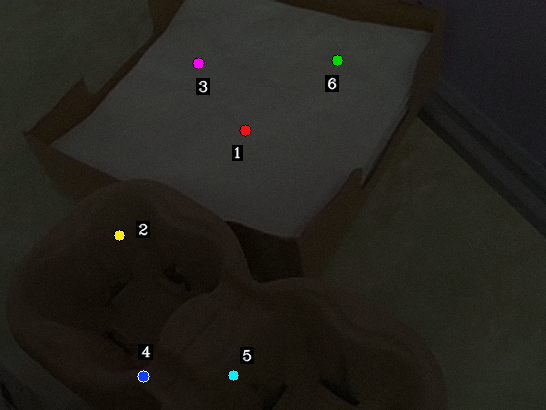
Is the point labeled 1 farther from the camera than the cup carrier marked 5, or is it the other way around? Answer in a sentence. The farther one is the point labeled 1.
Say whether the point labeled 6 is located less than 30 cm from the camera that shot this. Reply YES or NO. NO
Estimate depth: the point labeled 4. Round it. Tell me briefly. 29 cm or so.
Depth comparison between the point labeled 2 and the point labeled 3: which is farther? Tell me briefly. Probably the point labeled 3.
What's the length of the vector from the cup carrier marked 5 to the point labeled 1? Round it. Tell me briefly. Best guess: 18 cm.
